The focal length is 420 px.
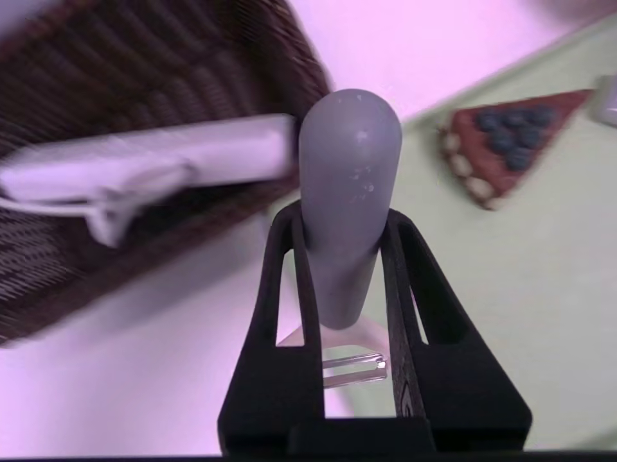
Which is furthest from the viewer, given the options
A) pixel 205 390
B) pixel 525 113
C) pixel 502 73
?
pixel 205 390

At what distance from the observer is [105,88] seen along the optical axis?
0.346 meters

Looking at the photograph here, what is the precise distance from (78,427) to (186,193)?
0.233 metres

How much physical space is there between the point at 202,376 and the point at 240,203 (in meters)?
0.170

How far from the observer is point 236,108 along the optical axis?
354 millimetres

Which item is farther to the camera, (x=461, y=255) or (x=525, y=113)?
(x=461, y=255)

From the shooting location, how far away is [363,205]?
0.089 m

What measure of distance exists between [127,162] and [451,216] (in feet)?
0.798

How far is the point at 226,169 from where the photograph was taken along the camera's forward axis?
0.957ft

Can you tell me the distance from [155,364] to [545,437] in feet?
1.014

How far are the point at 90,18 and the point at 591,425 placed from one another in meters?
0.448

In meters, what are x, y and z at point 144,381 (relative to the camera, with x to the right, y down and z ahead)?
(-0.142, 0.131, 0.358)

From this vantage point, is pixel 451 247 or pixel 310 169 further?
pixel 451 247

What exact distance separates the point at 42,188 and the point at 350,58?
26.9 centimetres

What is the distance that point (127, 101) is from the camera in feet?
1.202

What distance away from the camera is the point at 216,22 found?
335 millimetres

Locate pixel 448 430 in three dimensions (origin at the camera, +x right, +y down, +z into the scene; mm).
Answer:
(19, 27, 55)

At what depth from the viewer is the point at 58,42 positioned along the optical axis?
11.61 inches

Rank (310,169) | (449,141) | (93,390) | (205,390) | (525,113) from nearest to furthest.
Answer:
(310,169), (525,113), (449,141), (205,390), (93,390)

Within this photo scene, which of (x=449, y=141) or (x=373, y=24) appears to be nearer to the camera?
(x=449, y=141)

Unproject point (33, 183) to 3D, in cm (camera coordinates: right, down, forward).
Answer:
(-21.4, -3.7, 32.2)

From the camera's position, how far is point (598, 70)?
302mm

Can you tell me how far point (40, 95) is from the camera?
329mm
